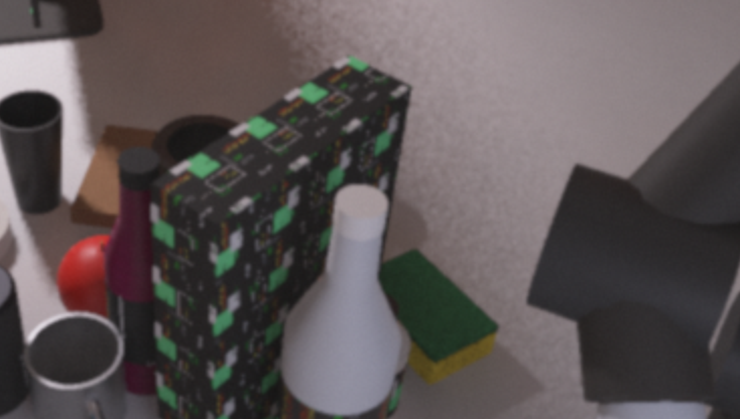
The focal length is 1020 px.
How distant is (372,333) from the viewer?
0.639 meters

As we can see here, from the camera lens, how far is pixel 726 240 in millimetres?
513

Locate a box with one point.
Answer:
(259,250)

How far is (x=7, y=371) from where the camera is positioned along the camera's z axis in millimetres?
772

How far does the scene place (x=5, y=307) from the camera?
736 millimetres

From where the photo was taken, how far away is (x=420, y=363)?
883 millimetres

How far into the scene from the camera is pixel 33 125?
971 mm

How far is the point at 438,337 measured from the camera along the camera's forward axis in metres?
0.881

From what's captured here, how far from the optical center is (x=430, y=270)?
94.0 cm

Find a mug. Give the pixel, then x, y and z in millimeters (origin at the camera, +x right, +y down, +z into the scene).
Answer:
[77, 361], at (-245, 128, 832)
